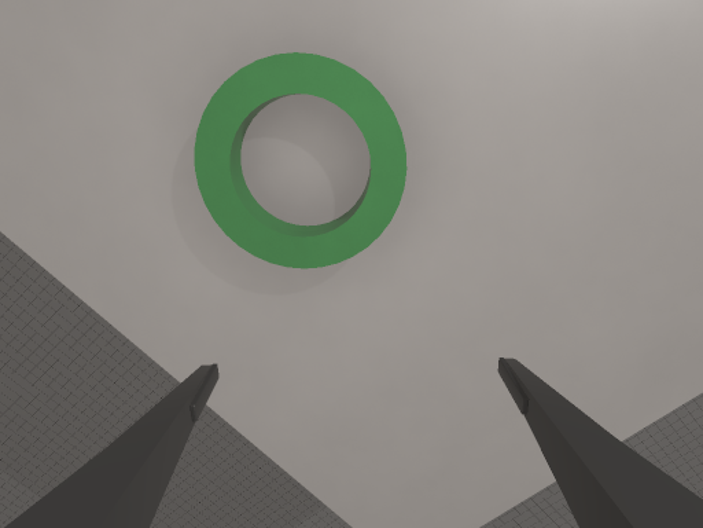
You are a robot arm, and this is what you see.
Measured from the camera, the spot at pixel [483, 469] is 34.5 cm away.
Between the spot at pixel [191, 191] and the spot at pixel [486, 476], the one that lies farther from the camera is the spot at pixel [486, 476].
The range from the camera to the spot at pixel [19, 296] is 114.1 cm.
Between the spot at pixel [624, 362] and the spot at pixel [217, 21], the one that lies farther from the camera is the spot at pixel [624, 362].
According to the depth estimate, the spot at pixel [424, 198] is 27.6 cm from the camera.
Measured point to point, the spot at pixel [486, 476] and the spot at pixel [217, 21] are 35.2 cm apart.
